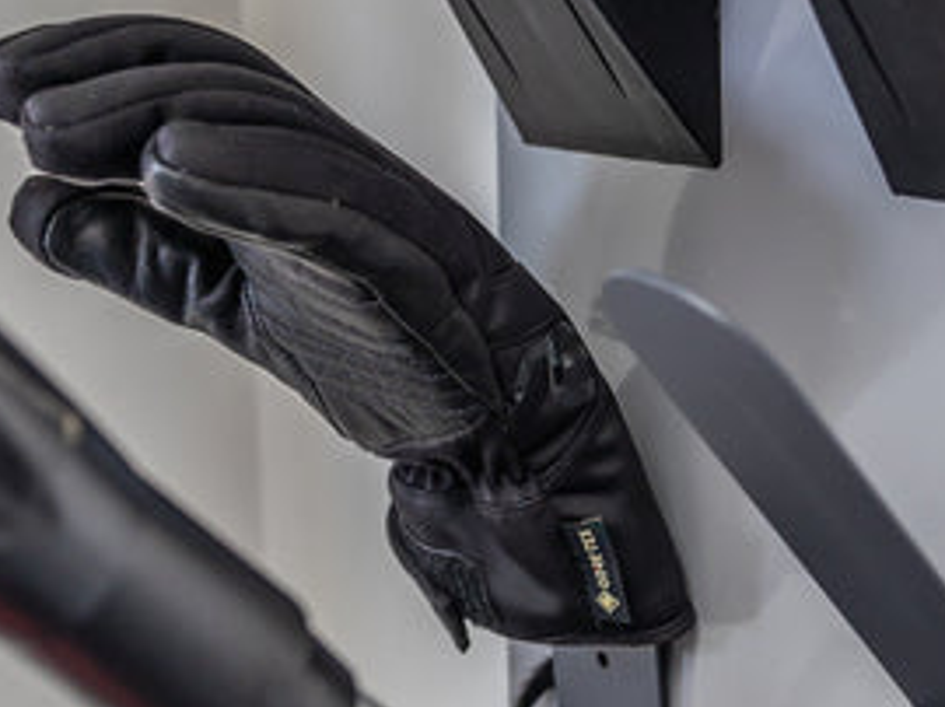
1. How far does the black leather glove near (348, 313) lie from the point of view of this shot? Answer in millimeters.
825
